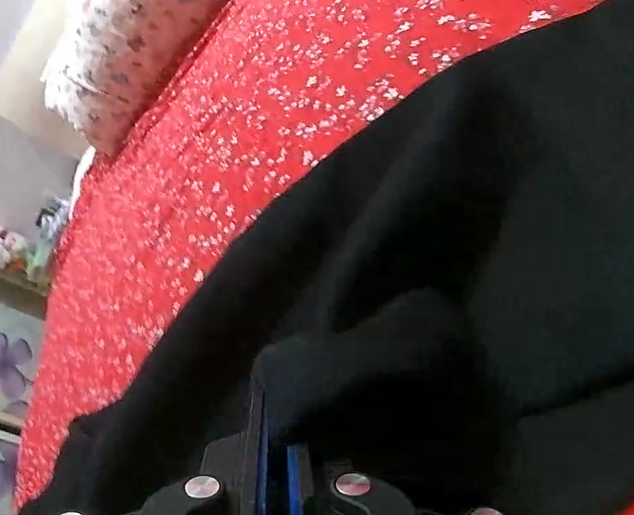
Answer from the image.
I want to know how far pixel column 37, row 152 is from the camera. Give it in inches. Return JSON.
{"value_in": 65}
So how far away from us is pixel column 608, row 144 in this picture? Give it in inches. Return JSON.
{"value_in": 5}
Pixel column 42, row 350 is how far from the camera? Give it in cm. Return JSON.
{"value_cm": 82}
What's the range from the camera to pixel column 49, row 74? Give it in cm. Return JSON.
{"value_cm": 99}
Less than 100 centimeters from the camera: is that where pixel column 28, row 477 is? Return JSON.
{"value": true}
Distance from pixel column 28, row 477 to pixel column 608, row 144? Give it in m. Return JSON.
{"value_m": 0.86}
